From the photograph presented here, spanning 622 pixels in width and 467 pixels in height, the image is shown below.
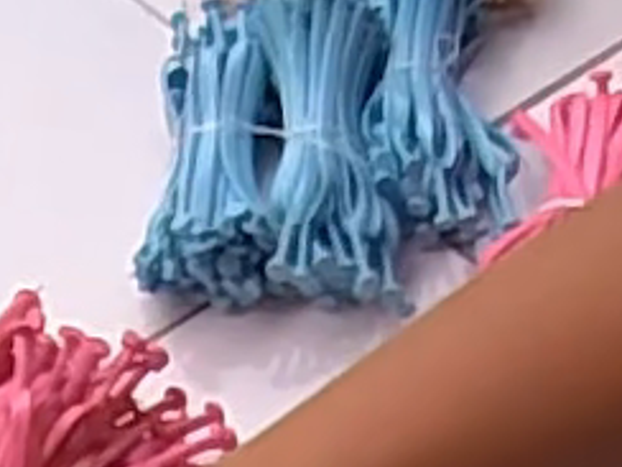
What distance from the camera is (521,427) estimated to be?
34.8cm

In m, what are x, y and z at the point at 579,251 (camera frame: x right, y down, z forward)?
(0.059, 0.004, 0.352)

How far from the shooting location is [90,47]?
1023mm

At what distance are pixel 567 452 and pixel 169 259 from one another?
1.540ft

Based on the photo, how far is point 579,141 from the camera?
87.6cm

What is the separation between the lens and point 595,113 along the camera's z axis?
2.886ft

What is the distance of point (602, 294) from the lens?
347mm

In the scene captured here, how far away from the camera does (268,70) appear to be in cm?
89.7

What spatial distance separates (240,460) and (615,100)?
56.7cm

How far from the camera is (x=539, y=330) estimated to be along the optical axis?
347 millimetres

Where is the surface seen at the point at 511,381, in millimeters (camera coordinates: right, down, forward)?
(43, 32, 347)

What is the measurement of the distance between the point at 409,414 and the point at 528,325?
0.107 ft

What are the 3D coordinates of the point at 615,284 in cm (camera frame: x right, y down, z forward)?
(6.6, 1.1, 34.7)

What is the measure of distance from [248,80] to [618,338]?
0.565 metres

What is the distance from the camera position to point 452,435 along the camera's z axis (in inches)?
13.64

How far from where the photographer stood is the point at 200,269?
80.3 centimetres

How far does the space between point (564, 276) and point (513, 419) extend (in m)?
0.033
